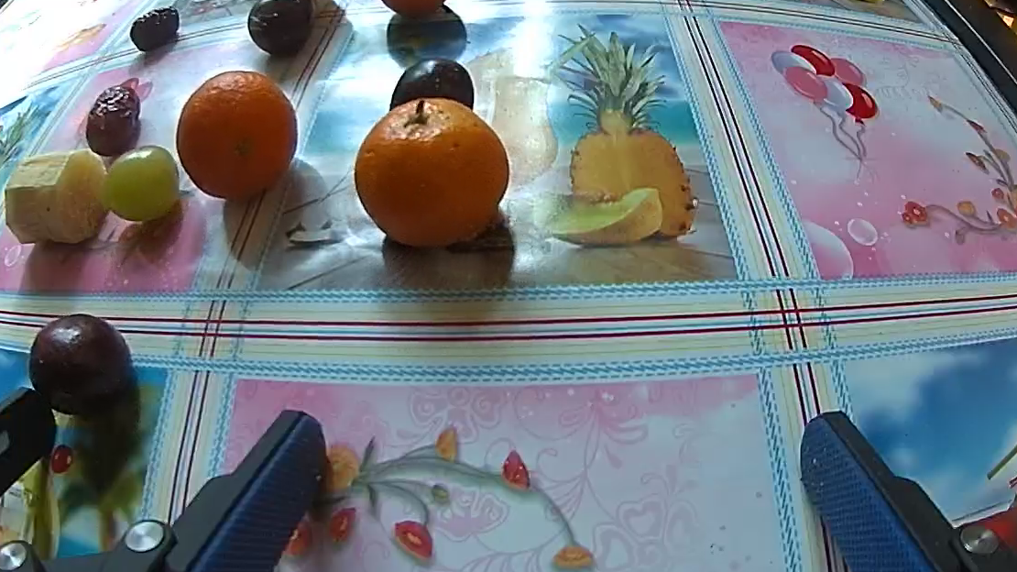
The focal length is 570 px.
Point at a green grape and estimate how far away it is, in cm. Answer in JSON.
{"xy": [142, 188], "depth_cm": 13.4}
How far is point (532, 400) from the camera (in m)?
0.118
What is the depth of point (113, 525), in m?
0.093
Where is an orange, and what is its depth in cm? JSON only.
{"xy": [431, 170], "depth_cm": 12.0}
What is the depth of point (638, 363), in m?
0.124
